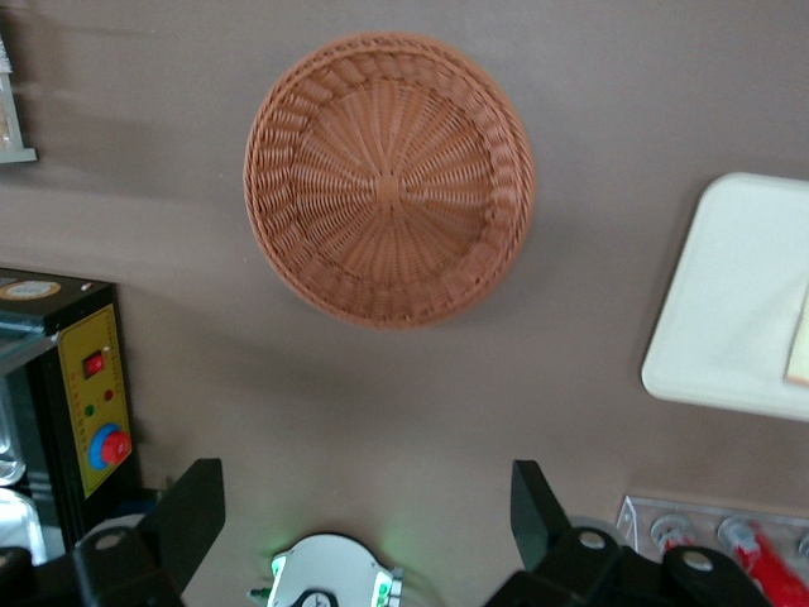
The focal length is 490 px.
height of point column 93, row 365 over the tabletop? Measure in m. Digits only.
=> 0.067
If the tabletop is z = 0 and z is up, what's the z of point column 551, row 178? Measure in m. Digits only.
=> 0.000
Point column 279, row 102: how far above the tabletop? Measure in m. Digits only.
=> 0.051
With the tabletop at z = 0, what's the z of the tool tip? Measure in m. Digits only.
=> 0.418
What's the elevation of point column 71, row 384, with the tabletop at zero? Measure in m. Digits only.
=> 0.104
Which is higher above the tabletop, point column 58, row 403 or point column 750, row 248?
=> point column 58, row 403
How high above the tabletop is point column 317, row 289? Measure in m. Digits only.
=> 0.040
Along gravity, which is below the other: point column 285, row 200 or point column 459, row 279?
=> point column 285, row 200
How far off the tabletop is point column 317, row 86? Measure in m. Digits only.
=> 0.032
